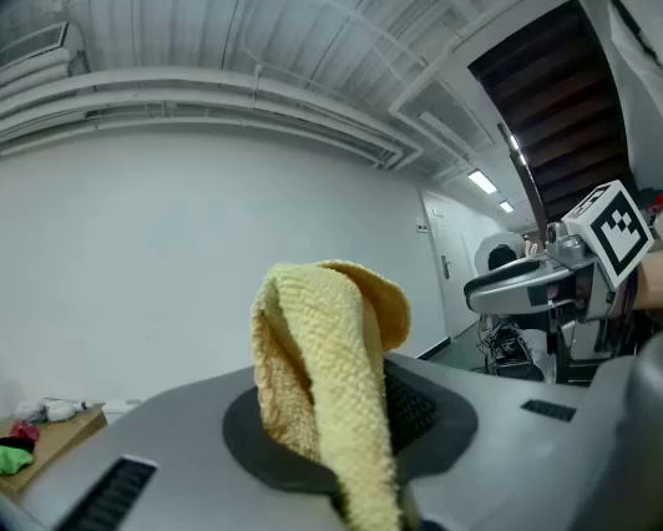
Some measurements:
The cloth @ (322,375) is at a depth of 6 cm.
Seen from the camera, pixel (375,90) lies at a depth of 137 cm.
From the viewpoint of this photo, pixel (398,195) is 214 cm away.
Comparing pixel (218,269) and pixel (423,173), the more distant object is pixel (423,173).
